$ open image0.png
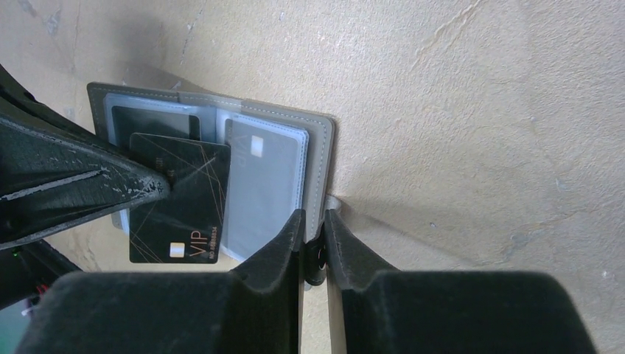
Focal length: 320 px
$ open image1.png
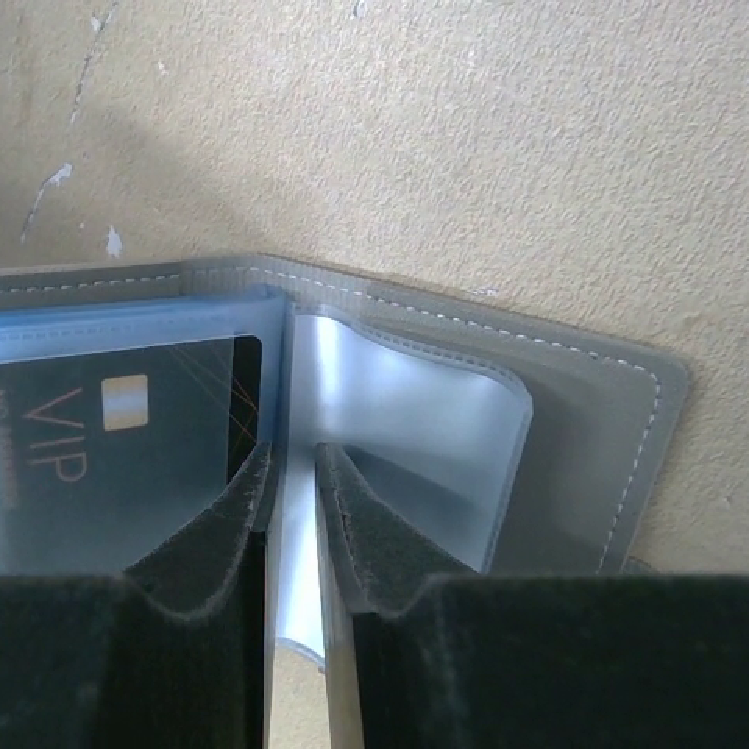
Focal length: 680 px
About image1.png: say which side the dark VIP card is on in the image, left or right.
Left

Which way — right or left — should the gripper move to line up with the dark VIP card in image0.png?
Left

